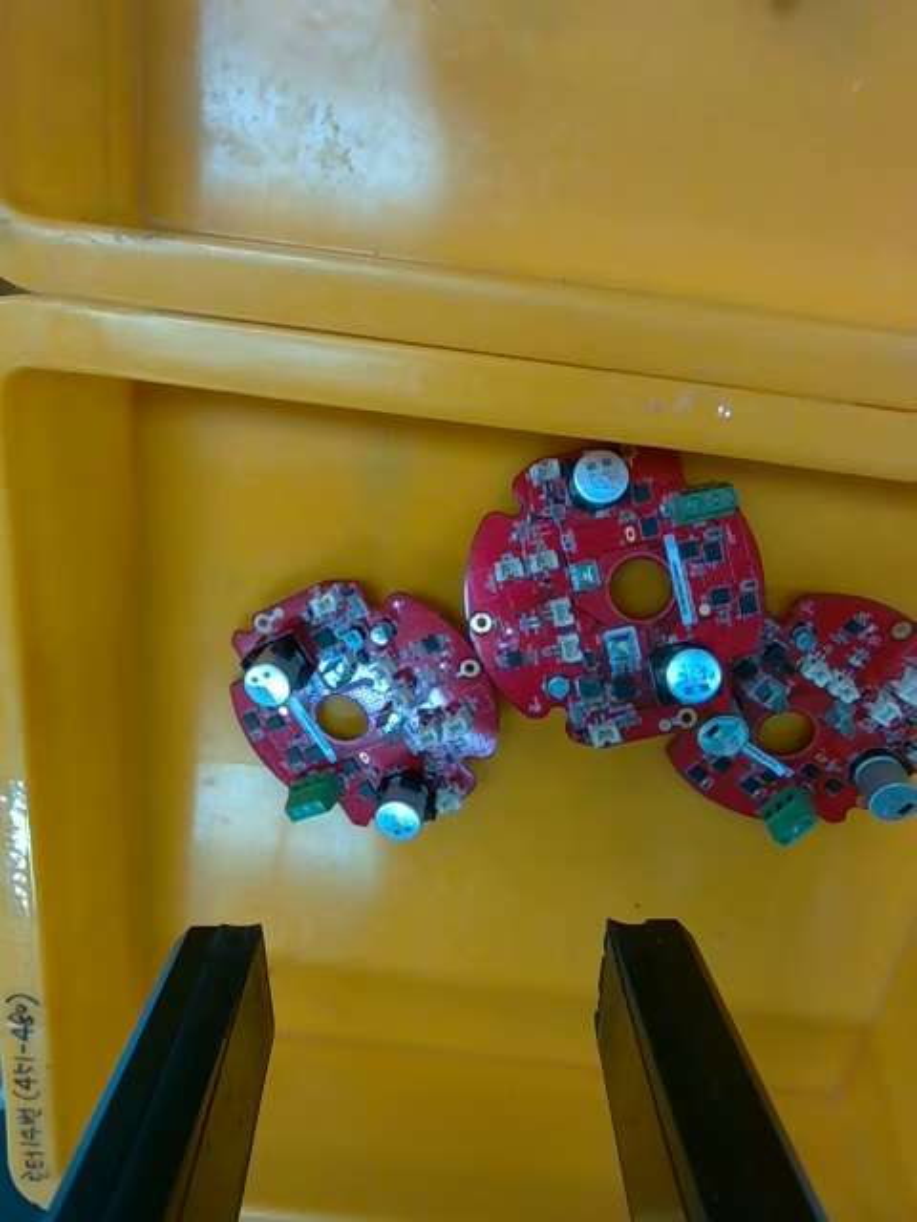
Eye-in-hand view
Query: The green connector seen at (791, 812) width? Reply in plain English.
Result: 1.9 centimeters wide.
Query: Can you tell how far the green connector seen at (791, 812) is from the camera? Reply in plain English.
Result: The camera is 25.9 centimeters from the green connector seen at (791, 812).
Query: What's the distance from my viewpoint to the round red circuit board seen at (854, 676)? Reply in plain English.
Result: Depth: 24.0 centimeters.
Query: Tell me how far it is between the green connector seen at (791, 812) and the round red circuit board seen at (854, 676). Reply in plain English.
Result: About 5.4 centimeters.
